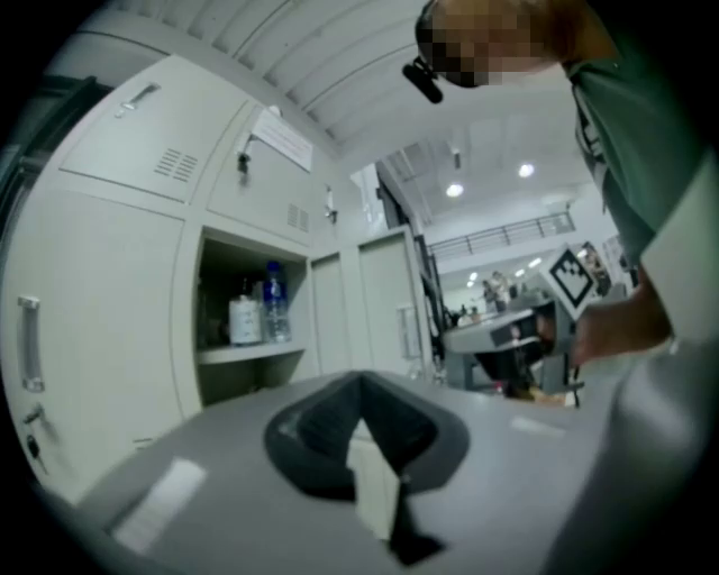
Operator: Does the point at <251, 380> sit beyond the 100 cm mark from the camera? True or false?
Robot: False.
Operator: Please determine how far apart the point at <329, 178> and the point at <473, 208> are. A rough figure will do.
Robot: About 684 cm apart.
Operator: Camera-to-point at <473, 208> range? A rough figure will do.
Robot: Approximately 524 cm.
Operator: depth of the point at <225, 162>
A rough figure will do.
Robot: Roughly 24 cm from the viewpoint.
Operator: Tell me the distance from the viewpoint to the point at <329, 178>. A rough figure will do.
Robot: 56 cm from the camera.
